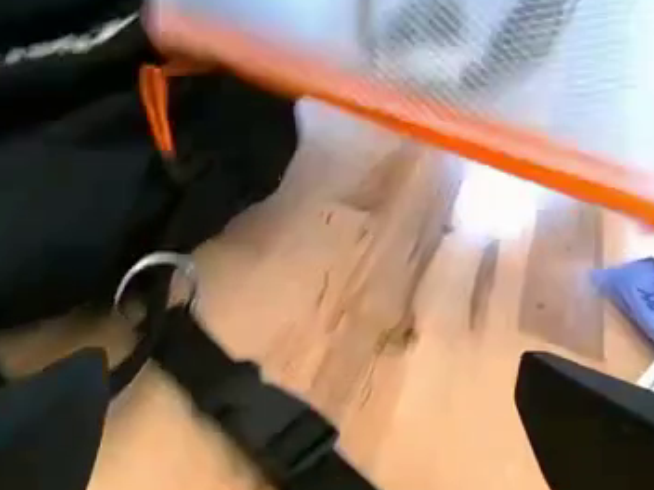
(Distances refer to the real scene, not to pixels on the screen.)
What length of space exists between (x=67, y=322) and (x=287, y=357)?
98 millimetres

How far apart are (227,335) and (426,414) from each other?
0.305 feet

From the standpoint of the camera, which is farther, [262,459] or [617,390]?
[262,459]

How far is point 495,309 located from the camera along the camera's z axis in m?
0.326

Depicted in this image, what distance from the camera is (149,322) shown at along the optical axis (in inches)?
9.33

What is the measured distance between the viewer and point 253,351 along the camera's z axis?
0.263m

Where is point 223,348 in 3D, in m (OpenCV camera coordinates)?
(-0.046, 0.046, 0.261)

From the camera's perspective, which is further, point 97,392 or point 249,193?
point 249,193

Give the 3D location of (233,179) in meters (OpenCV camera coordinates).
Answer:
(-0.046, -0.032, 0.293)

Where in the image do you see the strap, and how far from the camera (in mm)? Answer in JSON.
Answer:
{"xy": [270, 427], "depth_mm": 219}

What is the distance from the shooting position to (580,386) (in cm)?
9.2

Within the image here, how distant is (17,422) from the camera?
0.231 ft

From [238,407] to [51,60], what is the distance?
172 millimetres

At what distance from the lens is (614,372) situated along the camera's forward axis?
1.001 ft

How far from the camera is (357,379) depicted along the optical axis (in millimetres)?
264

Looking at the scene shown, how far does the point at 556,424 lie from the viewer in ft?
0.308

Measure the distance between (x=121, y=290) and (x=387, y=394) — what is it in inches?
4.78

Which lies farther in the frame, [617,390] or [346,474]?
[346,474]
